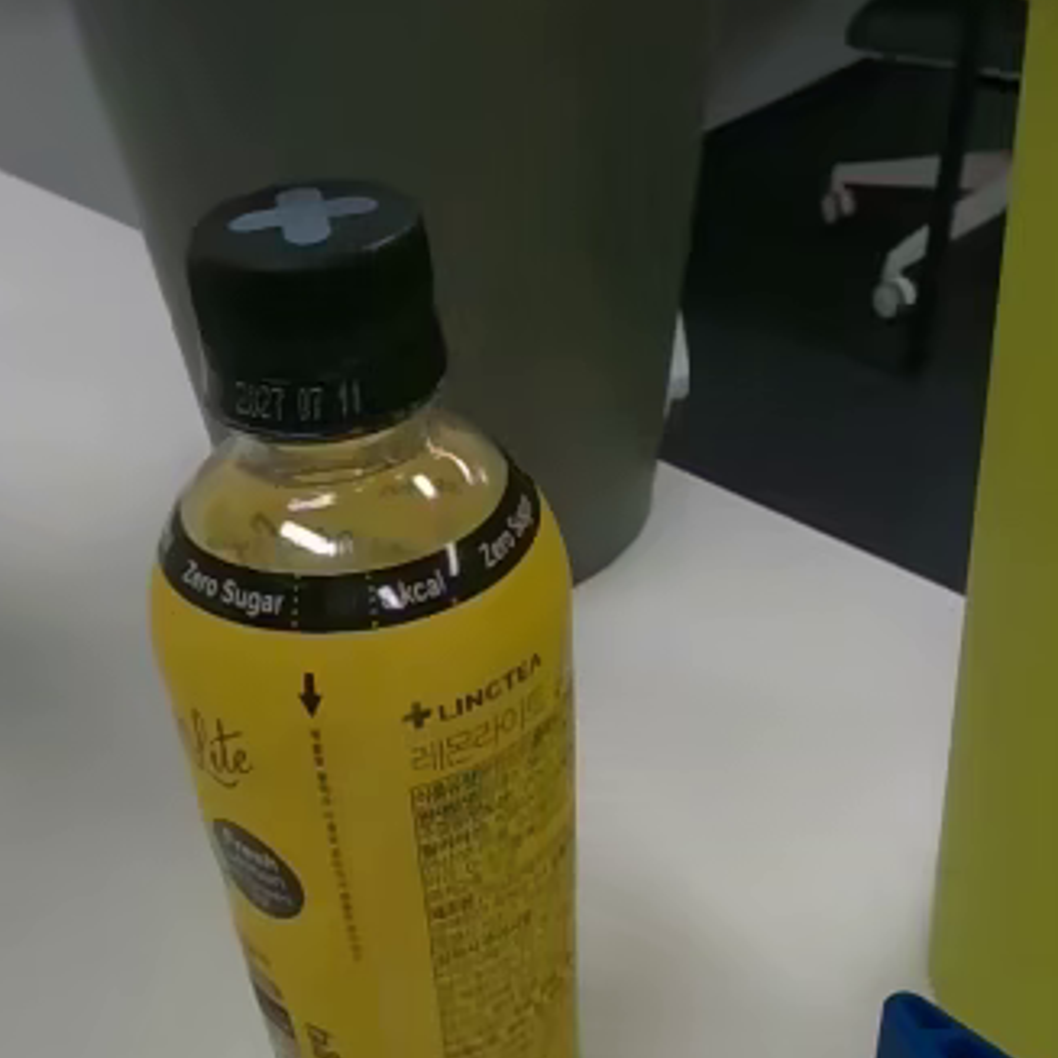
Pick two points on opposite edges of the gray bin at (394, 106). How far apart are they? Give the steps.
Physical size ≈ 17.1 cm
Edge pixels: (89, 57), (695, 156)
Size in the image = √((695 − 89)² + (156 − 57)²) = 614 px
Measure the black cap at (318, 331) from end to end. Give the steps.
Physical size ≈ 3.3 cm
Edge pixels: (299, 182), (333, 438)
Size in the image = √((333 − 299)² + (438 − 182)²) = 258 px
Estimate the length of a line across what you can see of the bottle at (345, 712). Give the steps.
Physical size ≈ 5.8 cm
Edge pixels: (175, 718), (569, 706)
Size in the image = √((569 − 175)² + (718 − 706)²) = 394 px
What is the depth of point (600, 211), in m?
0.34
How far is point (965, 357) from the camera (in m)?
2.04
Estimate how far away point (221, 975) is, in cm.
32.6
